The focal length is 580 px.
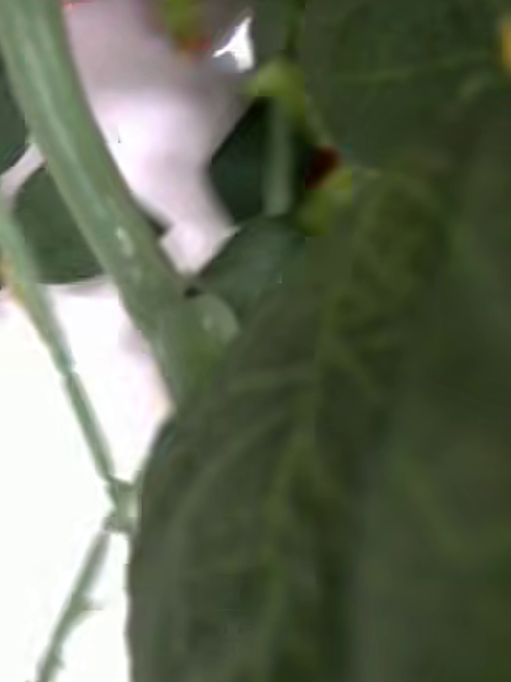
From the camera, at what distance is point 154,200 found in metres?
0.176

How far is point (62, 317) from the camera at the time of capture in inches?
6.58

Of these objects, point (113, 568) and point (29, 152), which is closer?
point (29, 152)

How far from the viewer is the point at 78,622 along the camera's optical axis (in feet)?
0.583

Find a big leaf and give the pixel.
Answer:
[412,523]

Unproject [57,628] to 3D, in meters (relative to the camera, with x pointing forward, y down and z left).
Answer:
(0.175, 0.090, 0.062)

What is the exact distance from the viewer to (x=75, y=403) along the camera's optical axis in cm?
17.1

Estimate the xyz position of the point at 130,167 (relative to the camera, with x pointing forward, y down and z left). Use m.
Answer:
(0.172, -0.051, 0.036)

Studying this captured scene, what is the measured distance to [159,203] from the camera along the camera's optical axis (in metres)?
0.177

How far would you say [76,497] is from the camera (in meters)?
0.174

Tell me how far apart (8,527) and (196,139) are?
0.129 meters

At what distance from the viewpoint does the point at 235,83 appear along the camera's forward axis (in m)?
0.182

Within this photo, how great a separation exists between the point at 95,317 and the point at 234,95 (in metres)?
0.081

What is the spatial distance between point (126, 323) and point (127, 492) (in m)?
0.053

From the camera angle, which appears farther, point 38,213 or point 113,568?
point 113,568

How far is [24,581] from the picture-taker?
17.0 centimetres
